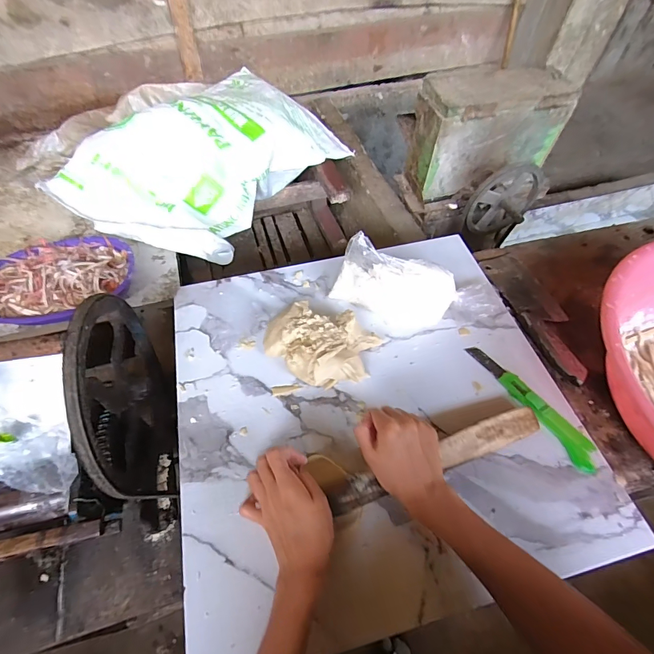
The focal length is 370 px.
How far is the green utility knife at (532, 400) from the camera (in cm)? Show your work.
Edge pixels: (478, 348), (595, 471)
True size across the line of sight ≈ 22.2 cm
Size in pixels = √((595 − 478)² + (471 − 348)²) = 170 px
Depth = focal length × true size / size in pixels = 370 × 22.2 / 170 = 48.3 cm
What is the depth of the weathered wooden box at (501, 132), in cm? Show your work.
Edge pixels: (415, 107), (575, 107)
True size across the line of sight ≈ 39.9 cm
Size in pixels = 575 − 415 = 160 px
Depth = focal length × true size / size in pixels = 370 × 39.9 / 160 = 92.3 cm
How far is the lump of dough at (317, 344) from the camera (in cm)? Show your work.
Edge pixels: (282, 310), (366, 377)
True size across the line of sight ≈ 14.7 cm
Size in pixels = √((366 − 282)² + (377 − 310)²) = 107 px
Depth = focal length × true size / size in pixels = 370 × 14.7 / 107 = 50.8 cm
